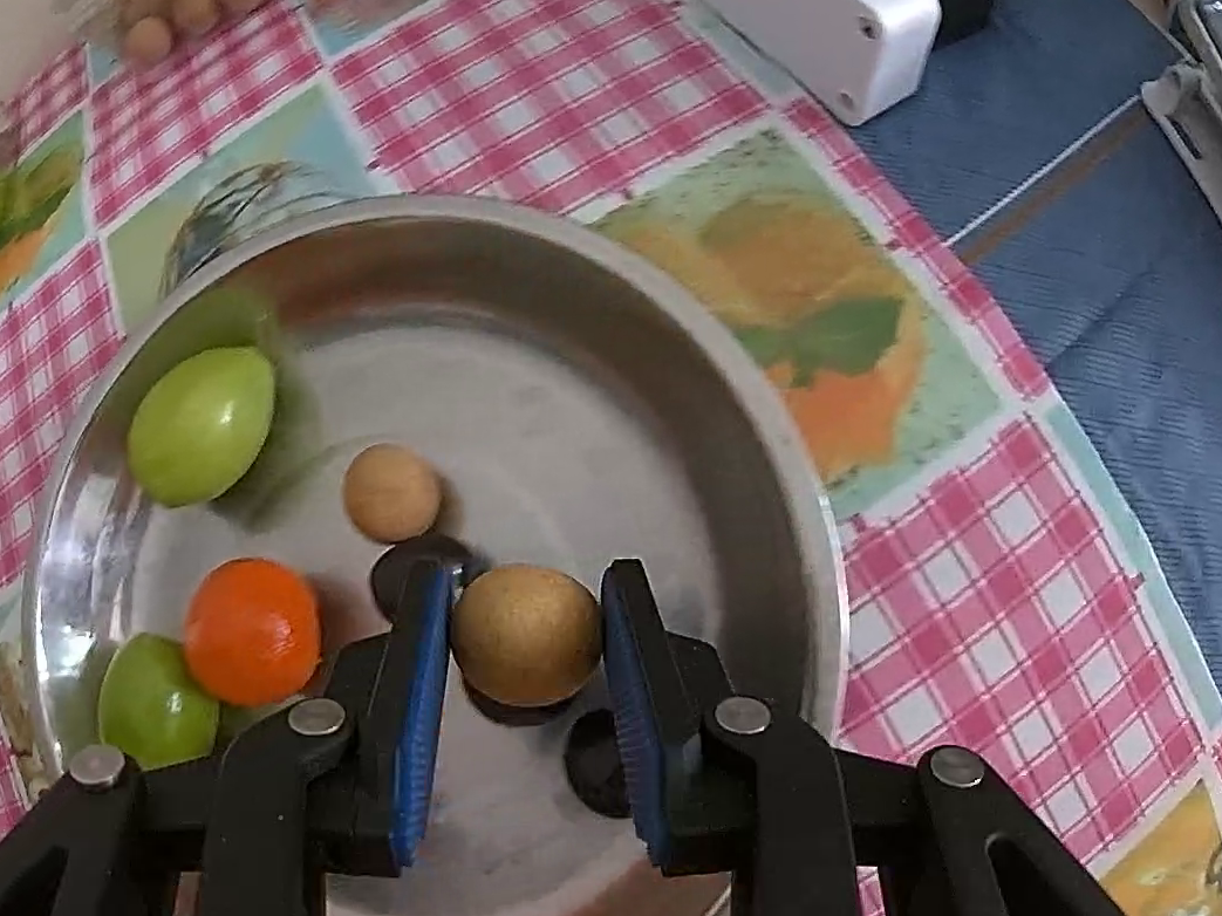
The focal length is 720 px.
From the camera's view, to reach the green fruit near (202, 425), which way must the loose longan near (393, 492) travel horizontally?
left

Seen from the camera, does the green fruit near (202, 425) appear closer or farther than the tan longan near (527, 636)?
farther

Which side of the image should the tangerine move toward to become horizontally centred?
right

